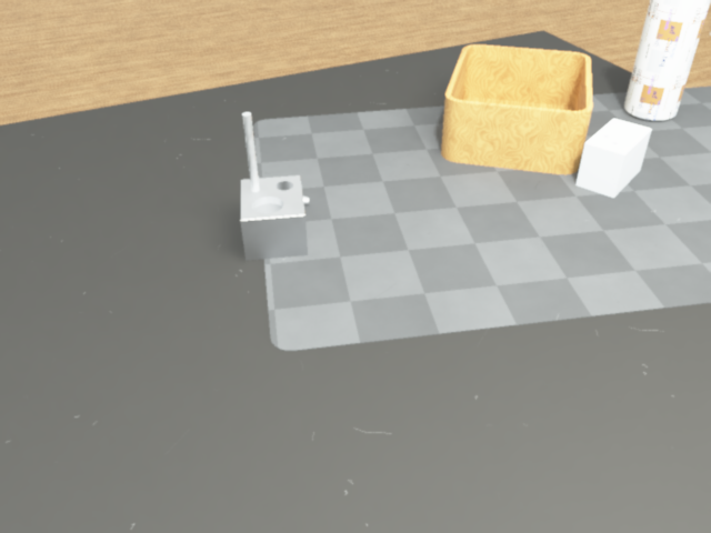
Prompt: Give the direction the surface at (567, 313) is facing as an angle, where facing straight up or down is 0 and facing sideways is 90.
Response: 1 deg.

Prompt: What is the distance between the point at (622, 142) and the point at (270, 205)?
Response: 30.9cm.

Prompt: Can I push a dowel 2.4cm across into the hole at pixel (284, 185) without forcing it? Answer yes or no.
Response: No.

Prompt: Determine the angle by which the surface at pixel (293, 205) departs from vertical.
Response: 90 deg.

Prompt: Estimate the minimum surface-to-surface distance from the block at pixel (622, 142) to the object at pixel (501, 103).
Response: 1.0cm.

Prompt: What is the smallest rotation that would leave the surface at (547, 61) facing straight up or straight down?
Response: 90 deg.

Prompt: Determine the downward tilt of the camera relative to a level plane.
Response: 37 deg.

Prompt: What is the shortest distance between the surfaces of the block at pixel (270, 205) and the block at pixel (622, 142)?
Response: 24.9cm.

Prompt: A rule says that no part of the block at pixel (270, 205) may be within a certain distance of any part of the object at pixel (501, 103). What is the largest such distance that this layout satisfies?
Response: 16.3cm.

